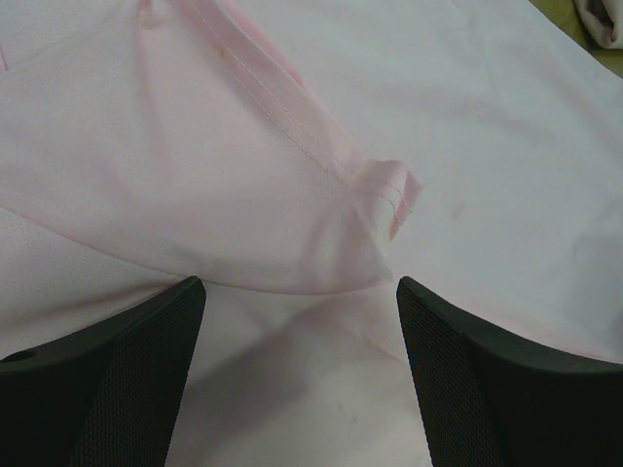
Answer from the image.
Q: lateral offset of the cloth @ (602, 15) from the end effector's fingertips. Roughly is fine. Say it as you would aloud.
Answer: Right by ten inches
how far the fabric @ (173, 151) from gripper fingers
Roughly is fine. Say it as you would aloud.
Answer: Three inches
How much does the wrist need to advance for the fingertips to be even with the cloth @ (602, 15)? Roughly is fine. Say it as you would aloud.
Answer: Eleven inches
